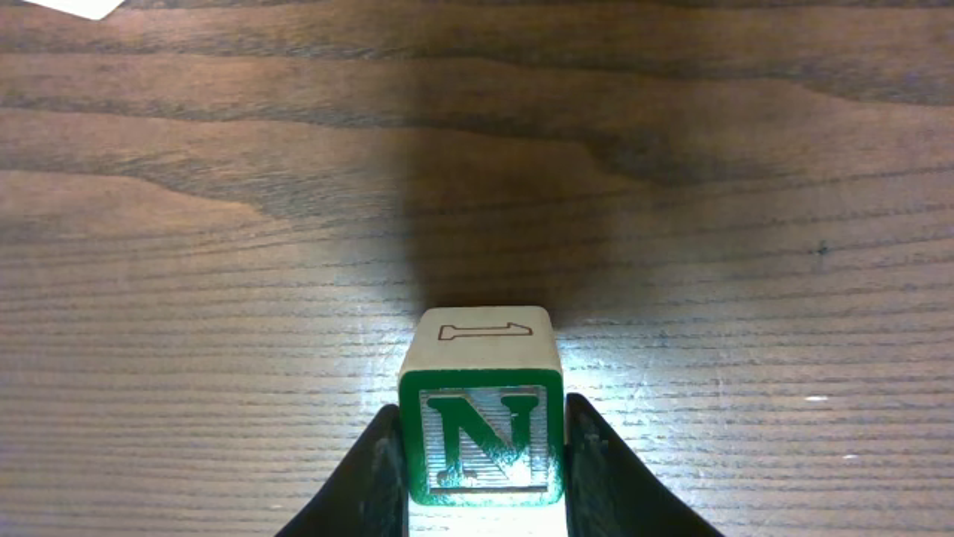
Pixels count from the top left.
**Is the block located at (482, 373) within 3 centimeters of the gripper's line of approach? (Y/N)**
Y.

